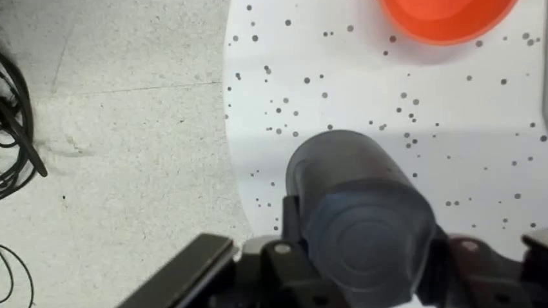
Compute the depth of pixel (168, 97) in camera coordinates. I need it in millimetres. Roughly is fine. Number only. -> 858
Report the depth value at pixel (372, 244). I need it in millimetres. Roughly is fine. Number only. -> 140
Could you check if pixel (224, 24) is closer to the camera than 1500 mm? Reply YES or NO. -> YES
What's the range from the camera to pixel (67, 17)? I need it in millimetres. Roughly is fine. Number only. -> 847
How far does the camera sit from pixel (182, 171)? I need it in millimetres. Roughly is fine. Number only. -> 896
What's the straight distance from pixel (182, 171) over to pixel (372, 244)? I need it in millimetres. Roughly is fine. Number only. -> 782
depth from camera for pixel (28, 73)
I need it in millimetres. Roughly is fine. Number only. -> 893
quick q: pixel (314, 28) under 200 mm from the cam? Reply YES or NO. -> NO
